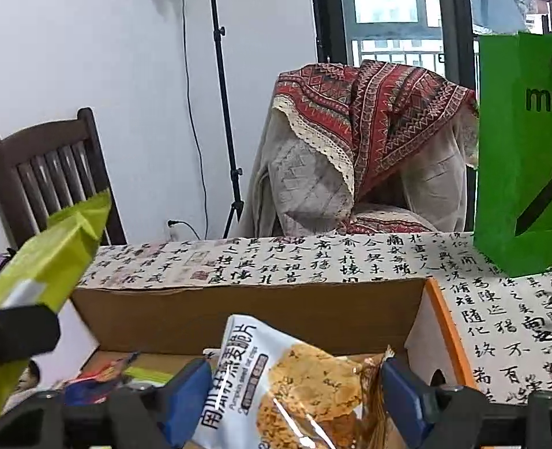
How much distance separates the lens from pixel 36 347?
0.110m

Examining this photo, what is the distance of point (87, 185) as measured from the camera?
1.082 meters

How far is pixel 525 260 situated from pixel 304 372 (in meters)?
0.392

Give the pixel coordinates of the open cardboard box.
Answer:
(250, 306)

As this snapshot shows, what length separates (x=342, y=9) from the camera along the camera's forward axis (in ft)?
5.596

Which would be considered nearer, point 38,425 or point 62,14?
point 38,425

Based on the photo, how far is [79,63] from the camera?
1.092 meters

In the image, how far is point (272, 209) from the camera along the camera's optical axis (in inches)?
44.09

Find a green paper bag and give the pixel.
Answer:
[549, 150]

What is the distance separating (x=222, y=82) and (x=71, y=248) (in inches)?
59.97

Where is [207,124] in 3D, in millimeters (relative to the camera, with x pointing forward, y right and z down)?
(1681, -276, -404)

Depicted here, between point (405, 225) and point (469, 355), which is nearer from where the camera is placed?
point (469, 355)

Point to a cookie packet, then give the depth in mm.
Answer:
(290, 404), 123 mm

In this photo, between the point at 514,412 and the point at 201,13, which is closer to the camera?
the point at 514,412

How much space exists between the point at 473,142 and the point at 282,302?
92.6cm

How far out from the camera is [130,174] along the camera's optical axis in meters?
1.367

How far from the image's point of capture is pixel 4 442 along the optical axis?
6.4cm

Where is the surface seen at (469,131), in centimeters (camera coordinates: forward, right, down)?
(102.0, 49.9, -25.2)

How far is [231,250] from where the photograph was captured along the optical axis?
58.1 cm

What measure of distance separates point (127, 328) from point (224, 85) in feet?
4.493
